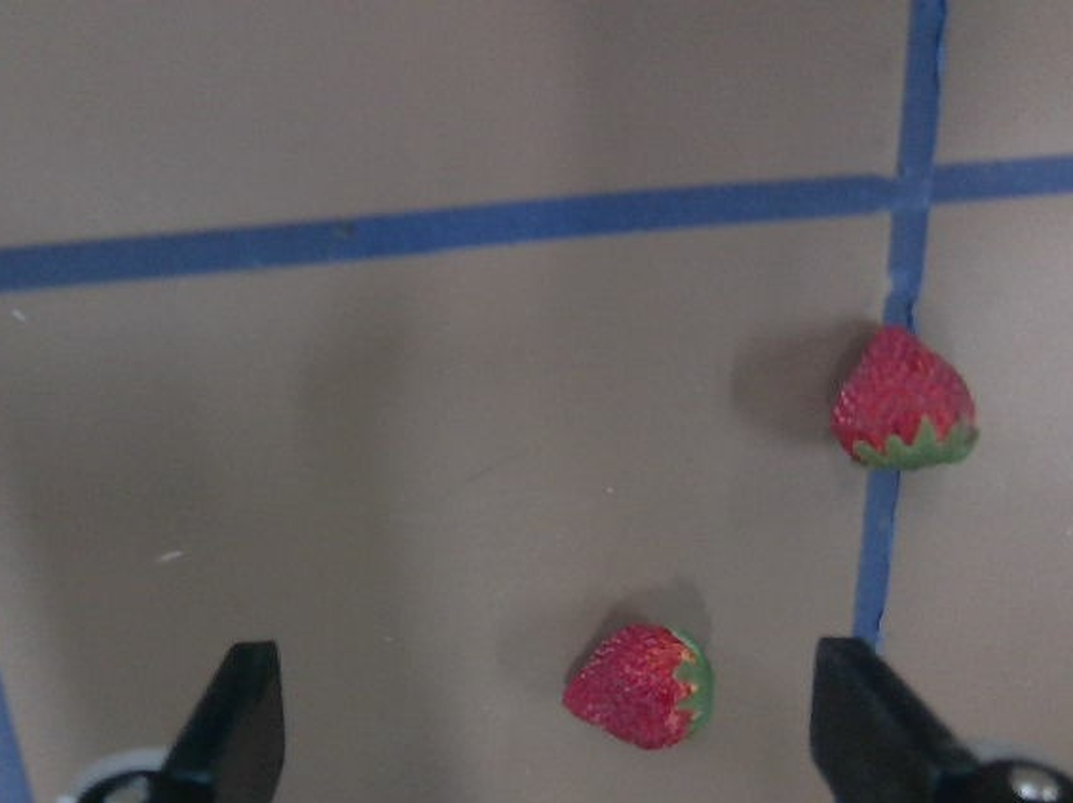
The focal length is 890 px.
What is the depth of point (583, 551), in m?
0.23
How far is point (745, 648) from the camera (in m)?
0.25
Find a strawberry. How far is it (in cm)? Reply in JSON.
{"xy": [906, 409], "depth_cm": 20.7}
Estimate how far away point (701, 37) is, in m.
0.20
